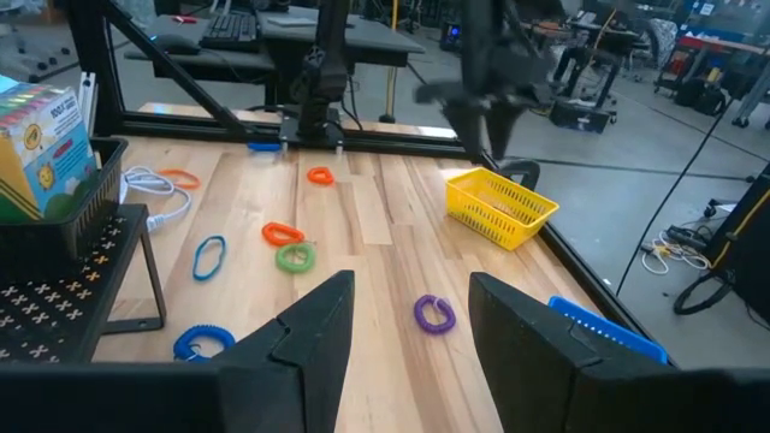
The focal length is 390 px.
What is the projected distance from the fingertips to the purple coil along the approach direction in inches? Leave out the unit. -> 11.8
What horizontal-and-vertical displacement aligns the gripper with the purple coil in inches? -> right 2.3 and down 7.9
